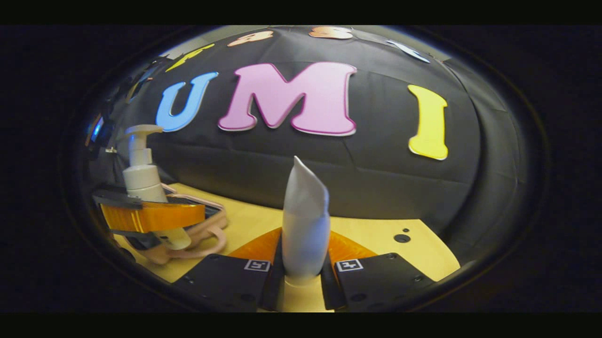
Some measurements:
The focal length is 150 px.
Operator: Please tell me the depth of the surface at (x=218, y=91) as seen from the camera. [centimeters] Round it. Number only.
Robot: 35
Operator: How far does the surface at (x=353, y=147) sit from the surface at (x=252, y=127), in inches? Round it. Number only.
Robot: 11
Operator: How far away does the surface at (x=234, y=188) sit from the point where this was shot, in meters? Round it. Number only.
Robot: 0.47
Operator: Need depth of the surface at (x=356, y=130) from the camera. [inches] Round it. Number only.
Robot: 13
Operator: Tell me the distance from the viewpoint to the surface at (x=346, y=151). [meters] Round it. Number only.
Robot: 0.35
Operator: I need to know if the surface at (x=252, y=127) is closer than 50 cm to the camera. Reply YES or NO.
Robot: YES
